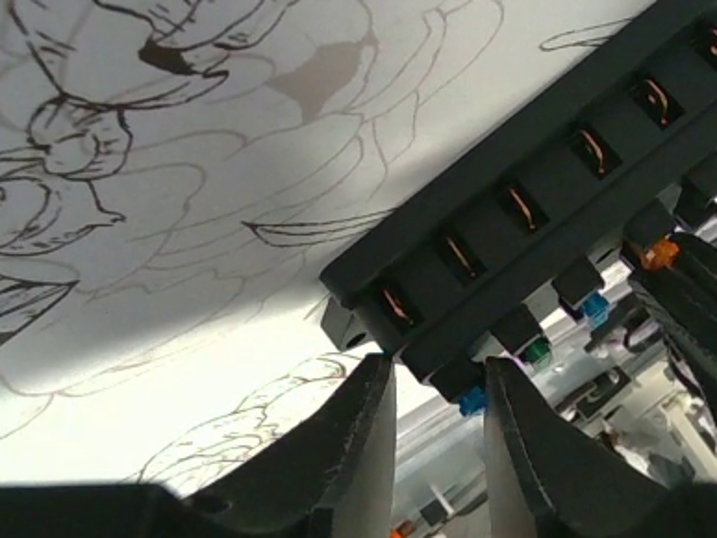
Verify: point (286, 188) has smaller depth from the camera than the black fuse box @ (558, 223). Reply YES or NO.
YES
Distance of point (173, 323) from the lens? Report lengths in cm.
12.1 centimeters
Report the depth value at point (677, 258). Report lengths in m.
0.140 meters
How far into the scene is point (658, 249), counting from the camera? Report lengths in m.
0.140 meters
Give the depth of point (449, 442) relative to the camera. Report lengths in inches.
18.8 inches
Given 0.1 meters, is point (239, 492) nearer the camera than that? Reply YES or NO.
YES
